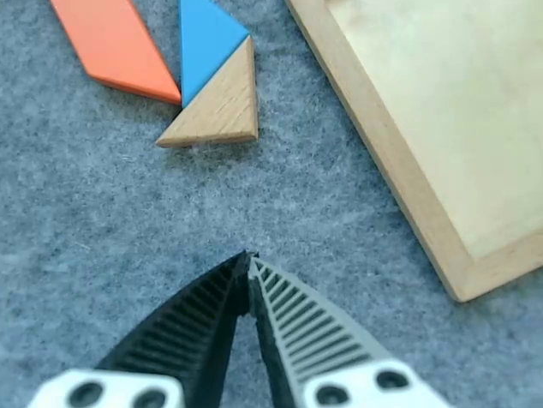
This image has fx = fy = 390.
> Estimate the distance between the camera and the plain wooden triangle @ [221, 105]. Roughly is fine.
Looking through the camera, the plain wooden triangle @ [221, 105] is about 13 cm away.
> I want to know how far the orange parallelogram @ [113, 40] is from the camera. Roughly is fine.
The z-distance from the camera to the orange parallelogram @ [113, 40] is 13 cm.
> Give the depth of the light blue triangle @ [207, 40] relative to the camera. Roughly is fine.
Measured from the camera, the light blue triangle @ [207, 40] is 13 cm away.
